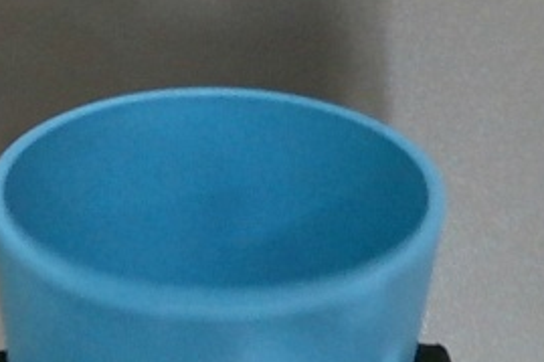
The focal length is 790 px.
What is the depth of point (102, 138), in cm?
16.4
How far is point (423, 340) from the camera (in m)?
0.197
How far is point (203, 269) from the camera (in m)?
0.183
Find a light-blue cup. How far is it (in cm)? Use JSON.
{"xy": [215, 249], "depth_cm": 18.2}
